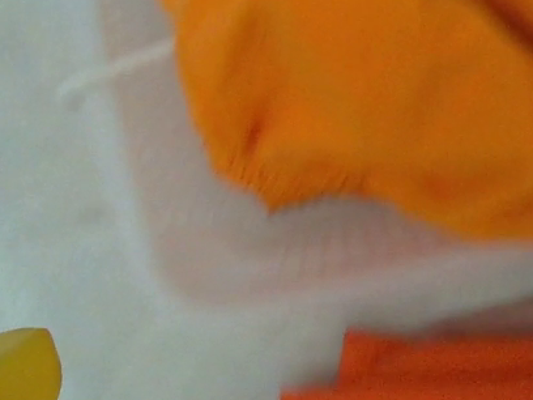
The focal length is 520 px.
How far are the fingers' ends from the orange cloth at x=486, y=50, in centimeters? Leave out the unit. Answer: 9.4
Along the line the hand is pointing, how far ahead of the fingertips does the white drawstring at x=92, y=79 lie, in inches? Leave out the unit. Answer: 6.1
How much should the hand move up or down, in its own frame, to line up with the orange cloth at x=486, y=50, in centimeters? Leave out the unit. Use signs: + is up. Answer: 3.7
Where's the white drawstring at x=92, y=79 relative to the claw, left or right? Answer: left
